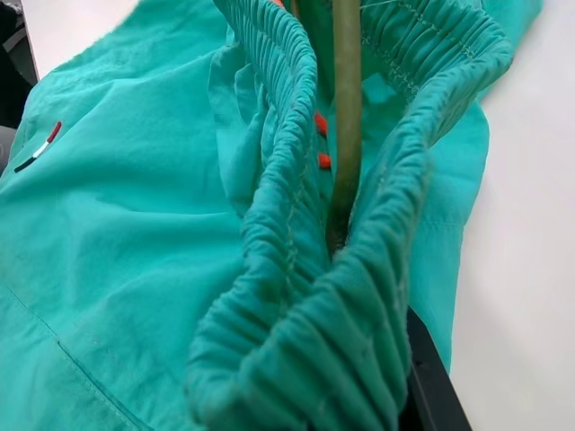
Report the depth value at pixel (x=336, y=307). 6.1 centimeters.
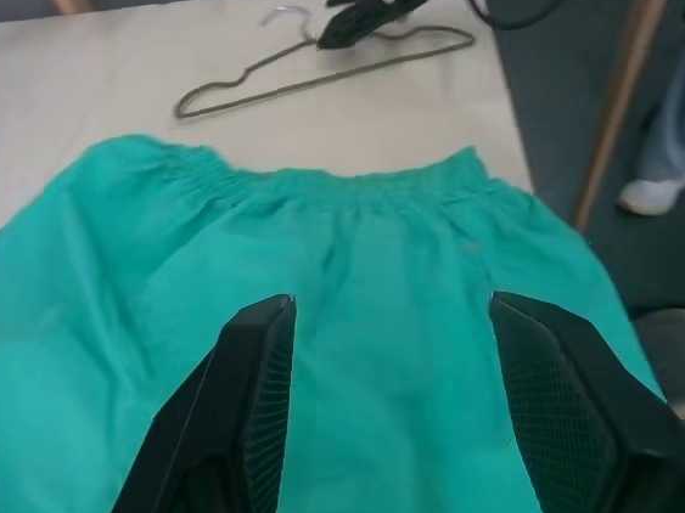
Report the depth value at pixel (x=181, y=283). 26.0 centimeters.
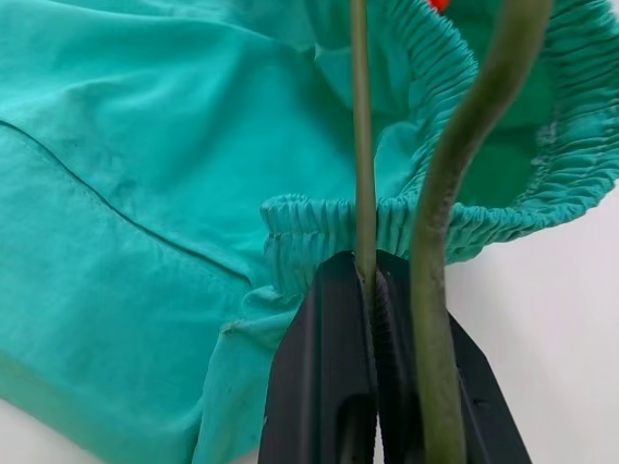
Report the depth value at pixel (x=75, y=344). 12.2 centimeters.
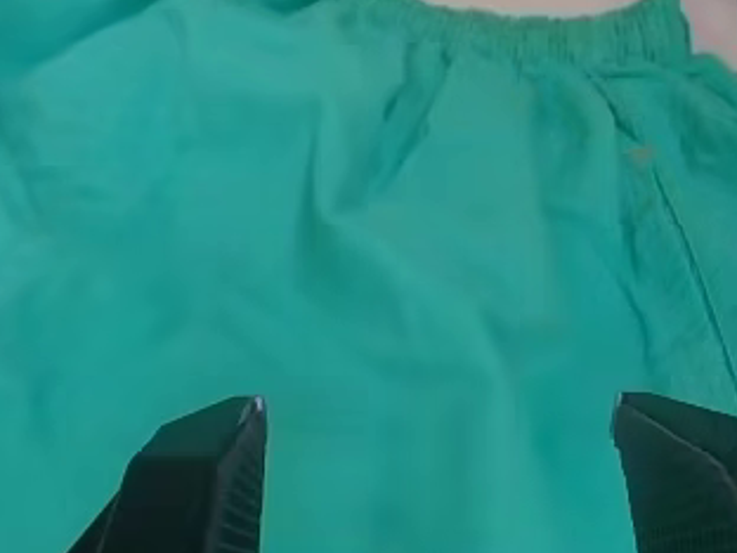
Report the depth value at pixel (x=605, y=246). 25.7 centimeters.
